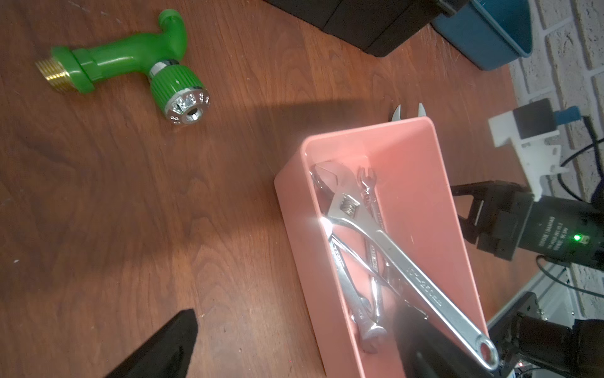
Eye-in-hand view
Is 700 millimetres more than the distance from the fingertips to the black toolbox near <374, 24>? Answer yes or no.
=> Yes.
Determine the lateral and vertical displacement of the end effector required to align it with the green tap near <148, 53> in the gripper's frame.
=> 114 millimetres to the left, 103 millimetres up.
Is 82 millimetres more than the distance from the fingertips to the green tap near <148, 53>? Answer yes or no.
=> No.
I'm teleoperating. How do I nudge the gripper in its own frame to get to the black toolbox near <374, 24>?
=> 91 millimetres to the right, 141 millimetres up, 248 millimetres forward.
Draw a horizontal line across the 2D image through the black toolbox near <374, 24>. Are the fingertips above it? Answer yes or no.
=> No.
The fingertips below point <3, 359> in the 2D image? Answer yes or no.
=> No.
